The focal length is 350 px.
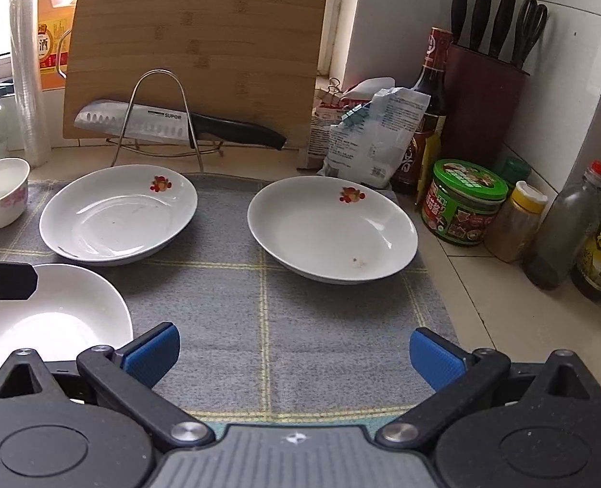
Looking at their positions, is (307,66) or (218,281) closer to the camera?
(218,281)

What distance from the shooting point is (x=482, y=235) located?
16.77 inches

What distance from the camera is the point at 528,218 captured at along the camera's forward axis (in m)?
0.382

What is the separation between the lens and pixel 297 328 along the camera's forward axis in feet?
0.991

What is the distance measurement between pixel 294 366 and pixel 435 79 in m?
0.392

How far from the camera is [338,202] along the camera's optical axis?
44.2 centimetres

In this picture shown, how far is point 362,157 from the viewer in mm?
469

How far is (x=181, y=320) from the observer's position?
0.290 meters

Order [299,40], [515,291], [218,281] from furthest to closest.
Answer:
[299,40], [515,291], [218,281]

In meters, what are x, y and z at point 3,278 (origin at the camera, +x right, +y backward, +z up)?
(-0.137, -0.124, -0.016)

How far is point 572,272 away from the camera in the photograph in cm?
40.9

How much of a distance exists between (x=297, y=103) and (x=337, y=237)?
0.189 m

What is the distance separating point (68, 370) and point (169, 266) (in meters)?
0.270

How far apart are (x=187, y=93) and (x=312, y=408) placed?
0.396 metres

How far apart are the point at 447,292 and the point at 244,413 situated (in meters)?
0.244

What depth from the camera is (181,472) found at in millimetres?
44

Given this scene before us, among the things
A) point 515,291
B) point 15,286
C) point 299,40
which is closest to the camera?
point 15,286

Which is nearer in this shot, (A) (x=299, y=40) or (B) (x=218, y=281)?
(B) (x=218, y=281)

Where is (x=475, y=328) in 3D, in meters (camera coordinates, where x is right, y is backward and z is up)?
(0.177, -0.327, -0.085)

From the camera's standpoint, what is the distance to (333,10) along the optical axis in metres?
0.525

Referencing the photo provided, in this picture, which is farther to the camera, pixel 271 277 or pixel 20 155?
pixel 20 155

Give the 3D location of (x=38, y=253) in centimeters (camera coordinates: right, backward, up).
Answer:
(-28.6, -31.7, -1.0)

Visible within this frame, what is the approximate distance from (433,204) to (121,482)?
44.9cm
